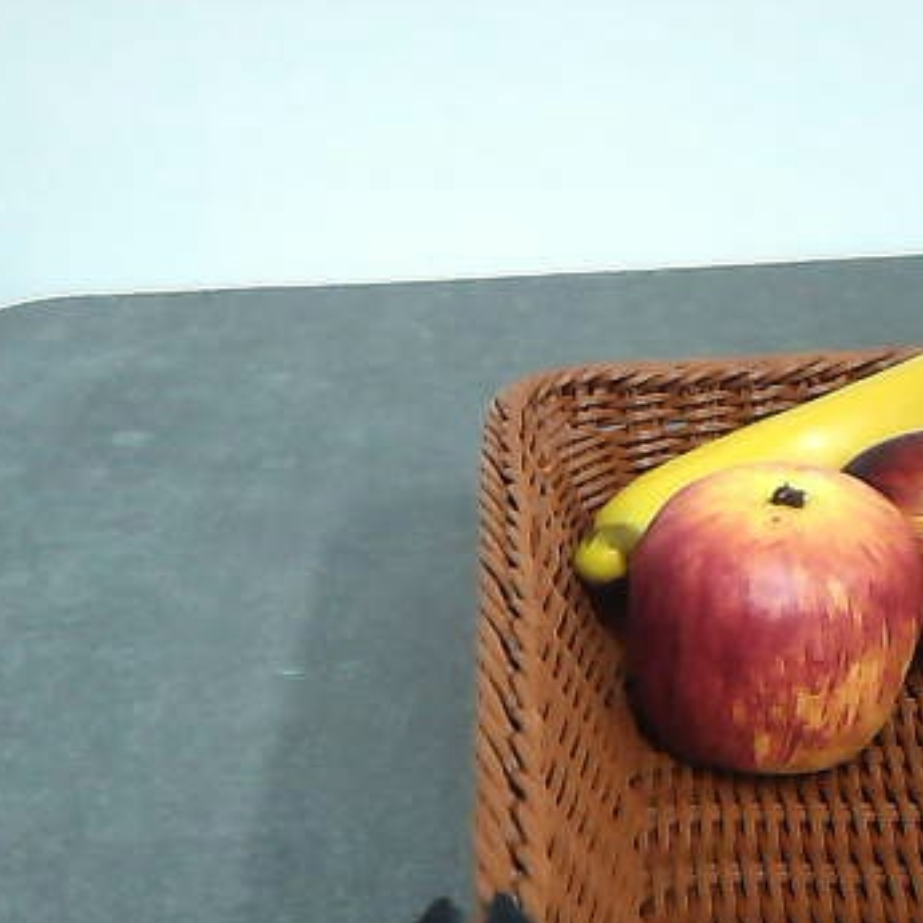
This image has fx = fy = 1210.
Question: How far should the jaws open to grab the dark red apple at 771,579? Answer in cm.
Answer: 6.7 centimetres

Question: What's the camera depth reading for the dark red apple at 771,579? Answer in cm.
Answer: 27.0 centimetres

